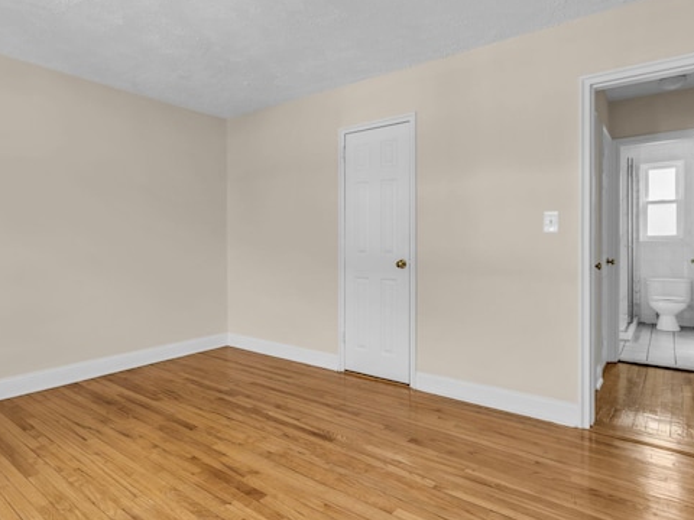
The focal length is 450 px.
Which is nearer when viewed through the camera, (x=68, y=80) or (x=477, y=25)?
(x=477, y=25)

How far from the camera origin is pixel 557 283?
311 centimetres

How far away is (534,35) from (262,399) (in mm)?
3218

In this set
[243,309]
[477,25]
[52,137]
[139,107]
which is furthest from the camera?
[243,309]

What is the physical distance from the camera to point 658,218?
21.8ft

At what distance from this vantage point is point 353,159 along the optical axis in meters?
4.10

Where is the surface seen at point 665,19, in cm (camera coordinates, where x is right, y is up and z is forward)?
(183, 139, 273)

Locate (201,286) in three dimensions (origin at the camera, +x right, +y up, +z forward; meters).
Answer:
(-1.61, -0.29, 4.82)

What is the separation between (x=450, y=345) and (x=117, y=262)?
305 cm

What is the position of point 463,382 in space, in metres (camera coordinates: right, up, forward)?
(0.86, -0.92, 3.47)

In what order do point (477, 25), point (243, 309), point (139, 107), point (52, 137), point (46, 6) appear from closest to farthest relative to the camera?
point (46, 6) < point (477, 25) < point (52, 137) < point (139, 107) < point (243, 309)

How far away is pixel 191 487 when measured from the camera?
2144mm

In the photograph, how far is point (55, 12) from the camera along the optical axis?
102 inches

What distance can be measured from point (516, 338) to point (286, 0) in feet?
8.76

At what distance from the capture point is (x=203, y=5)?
102 inches

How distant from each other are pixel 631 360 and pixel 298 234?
359 cm

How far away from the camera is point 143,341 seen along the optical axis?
4266 mm

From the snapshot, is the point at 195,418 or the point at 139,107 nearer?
the point at 195,418

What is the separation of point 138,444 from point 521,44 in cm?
360

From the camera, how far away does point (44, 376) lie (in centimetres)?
350

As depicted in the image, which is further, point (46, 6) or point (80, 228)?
point (80, 228)

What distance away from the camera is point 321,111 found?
4.26 m

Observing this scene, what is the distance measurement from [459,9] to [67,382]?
4086 mm
